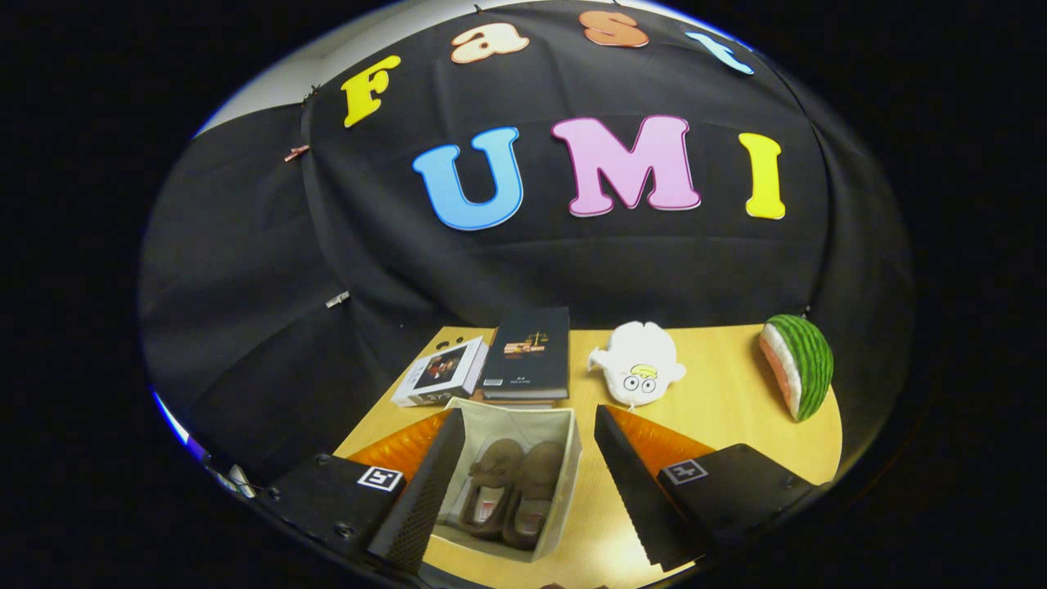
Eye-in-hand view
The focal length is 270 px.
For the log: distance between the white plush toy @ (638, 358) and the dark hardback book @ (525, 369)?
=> 210 millimeters
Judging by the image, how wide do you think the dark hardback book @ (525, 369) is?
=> 165 millimeters
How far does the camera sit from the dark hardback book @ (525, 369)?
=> 483 millimeters
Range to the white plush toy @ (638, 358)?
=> 458 millimeters
